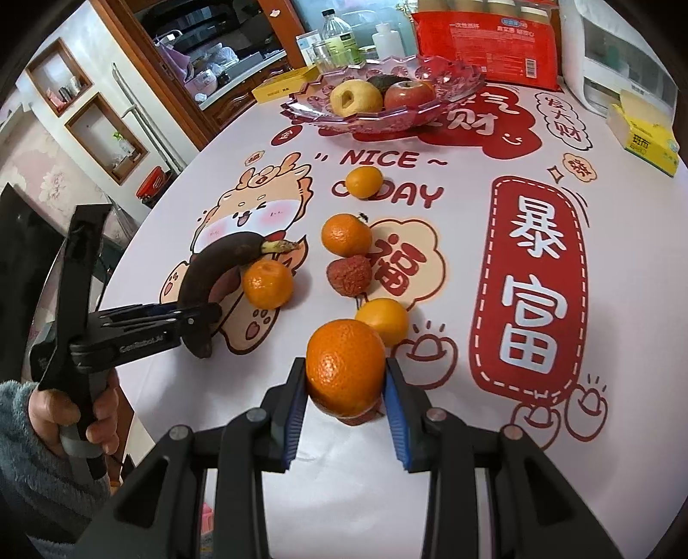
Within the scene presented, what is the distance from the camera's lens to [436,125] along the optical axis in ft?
0.901

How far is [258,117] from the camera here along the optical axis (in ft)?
1.608

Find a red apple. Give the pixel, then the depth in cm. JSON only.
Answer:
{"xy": [409, 95], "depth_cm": 22.5}

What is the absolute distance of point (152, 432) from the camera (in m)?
0.199

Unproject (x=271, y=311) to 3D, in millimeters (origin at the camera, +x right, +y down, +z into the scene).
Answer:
(-62, 13, 217)

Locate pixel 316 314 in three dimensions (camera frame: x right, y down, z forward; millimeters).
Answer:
(-22, 15, 203)

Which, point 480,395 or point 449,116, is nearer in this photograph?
point 480,395

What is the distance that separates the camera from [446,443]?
0.204 feet

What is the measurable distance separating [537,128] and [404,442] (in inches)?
15.63

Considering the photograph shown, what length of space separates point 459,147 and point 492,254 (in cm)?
15.3

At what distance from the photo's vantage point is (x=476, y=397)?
5.59 inches

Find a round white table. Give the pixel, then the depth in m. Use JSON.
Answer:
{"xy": [366, 495], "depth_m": 0.133}

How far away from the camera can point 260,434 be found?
0.233 feet

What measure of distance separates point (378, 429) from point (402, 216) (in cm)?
17.2

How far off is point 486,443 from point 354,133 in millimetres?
367

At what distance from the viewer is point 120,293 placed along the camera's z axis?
34.4 centimetres

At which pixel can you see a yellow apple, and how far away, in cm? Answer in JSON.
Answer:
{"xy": [355, 99], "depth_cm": 26.8}

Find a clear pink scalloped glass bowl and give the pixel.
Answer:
(310, 114)

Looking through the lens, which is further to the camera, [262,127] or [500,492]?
[262,127]

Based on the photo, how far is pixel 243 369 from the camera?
0.658ft

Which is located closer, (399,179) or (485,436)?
(485,436)

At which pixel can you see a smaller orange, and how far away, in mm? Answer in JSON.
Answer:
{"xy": [383, 320], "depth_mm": 157}

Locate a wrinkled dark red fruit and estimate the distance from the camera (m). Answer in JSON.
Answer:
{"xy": [348, 275], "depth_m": 0.182}
